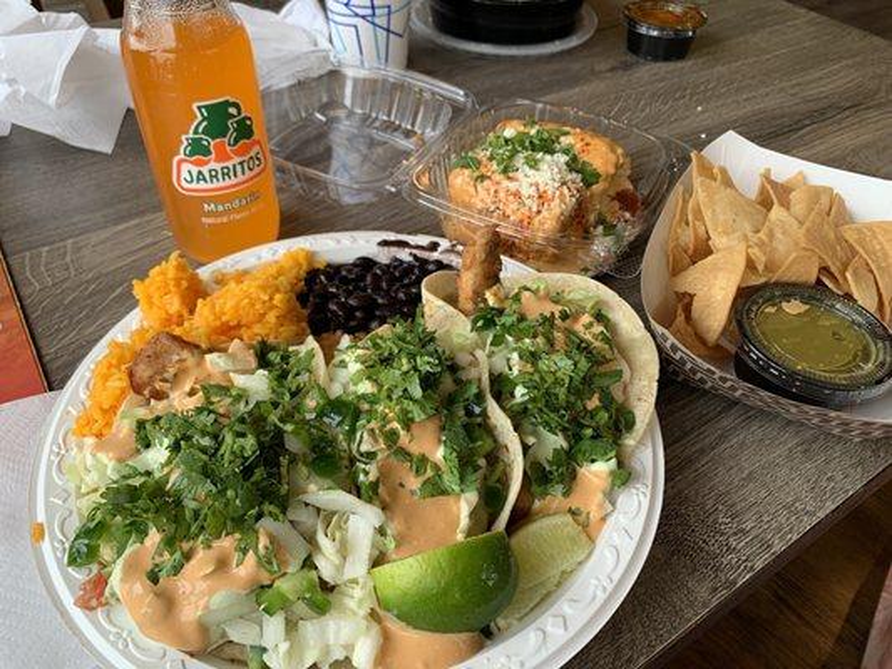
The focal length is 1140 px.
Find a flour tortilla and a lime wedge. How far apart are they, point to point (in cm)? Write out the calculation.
Flour tortilla: pixel (566, 283), depth ≈ 48.3 cm
Lime wedge: pixel (451, 584), depth ≈ 38.1 cm
Gap in the image plane ≈ 11.6 cm
Depth gap = 48.3 - 38.1 = 10.2 cm
Total distance = √(gap in the image plane² + depth gap²) = √(11.6² + 10.2²) = 15.4 cm
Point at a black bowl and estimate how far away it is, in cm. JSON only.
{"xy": [804, 378], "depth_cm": 47.7}
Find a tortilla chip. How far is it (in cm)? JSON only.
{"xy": [712, 290], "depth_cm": 51.4}
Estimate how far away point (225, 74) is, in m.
0.497
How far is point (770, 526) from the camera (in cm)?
45.5
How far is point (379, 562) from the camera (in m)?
0.399
